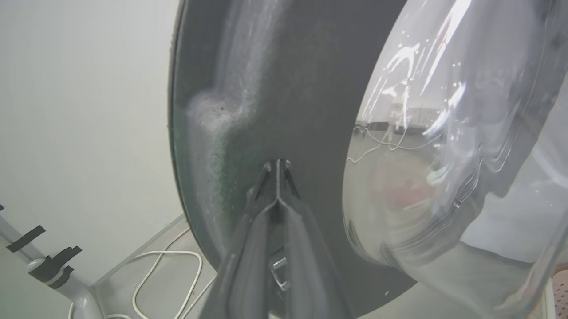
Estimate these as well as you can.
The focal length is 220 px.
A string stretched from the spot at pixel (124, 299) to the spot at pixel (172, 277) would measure 0.175 m.
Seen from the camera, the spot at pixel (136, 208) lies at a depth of 0.843 m.
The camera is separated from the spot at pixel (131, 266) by 0.863 m.
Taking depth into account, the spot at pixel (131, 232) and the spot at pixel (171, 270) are 0.223 m apart.
